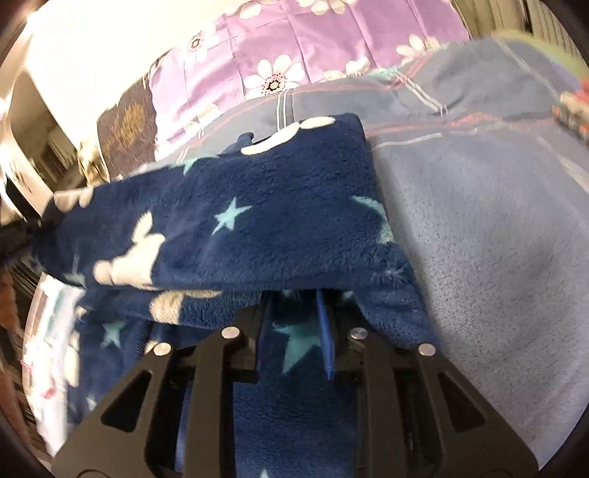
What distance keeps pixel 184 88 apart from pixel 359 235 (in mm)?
1038

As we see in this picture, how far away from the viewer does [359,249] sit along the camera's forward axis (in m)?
0.10

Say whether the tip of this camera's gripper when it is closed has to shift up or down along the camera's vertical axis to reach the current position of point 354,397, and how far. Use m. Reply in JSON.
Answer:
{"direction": "down", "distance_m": 0.031}

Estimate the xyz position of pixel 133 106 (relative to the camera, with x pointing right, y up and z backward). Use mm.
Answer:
(-836, 665, -816)

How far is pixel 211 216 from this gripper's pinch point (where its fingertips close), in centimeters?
7.2

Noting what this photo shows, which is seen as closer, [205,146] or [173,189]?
[173,189]

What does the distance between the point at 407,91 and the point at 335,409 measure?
55.2 centimetres

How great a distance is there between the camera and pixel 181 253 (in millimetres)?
127

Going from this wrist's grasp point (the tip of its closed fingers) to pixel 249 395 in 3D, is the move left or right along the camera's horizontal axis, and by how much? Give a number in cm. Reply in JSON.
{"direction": "left", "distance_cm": 2.3}

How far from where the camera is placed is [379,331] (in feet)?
0.27

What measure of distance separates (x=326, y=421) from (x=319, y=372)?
24 mm

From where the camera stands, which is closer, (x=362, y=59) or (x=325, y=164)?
(x=325, y=164)

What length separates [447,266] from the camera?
0.10 m

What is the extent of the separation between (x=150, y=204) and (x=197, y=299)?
113 millimetres

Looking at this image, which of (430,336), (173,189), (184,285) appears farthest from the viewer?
(173,189)

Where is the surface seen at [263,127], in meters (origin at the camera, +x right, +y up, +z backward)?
(-0.061, 0.212, -0.414)

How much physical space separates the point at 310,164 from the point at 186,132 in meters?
0.89

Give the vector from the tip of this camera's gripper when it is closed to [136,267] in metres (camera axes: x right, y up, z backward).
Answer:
(-0.116, 0.011, -0.005)

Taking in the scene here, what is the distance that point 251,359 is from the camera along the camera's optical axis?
66 mm

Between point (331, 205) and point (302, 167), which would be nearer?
point (331, 205)

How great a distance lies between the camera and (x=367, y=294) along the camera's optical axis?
92 millimetres

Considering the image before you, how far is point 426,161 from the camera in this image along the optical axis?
14.9 cm

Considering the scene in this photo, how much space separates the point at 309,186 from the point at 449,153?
0.411 feet

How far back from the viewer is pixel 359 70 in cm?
59.1

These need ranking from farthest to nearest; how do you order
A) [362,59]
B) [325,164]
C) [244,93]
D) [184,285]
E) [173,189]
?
[244,93], [362,59], [173,189], [325,164], [184,285]

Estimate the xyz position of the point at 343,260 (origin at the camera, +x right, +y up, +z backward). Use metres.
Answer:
(0.021, -0.012, -0.096)

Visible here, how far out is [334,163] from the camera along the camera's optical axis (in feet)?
0.46
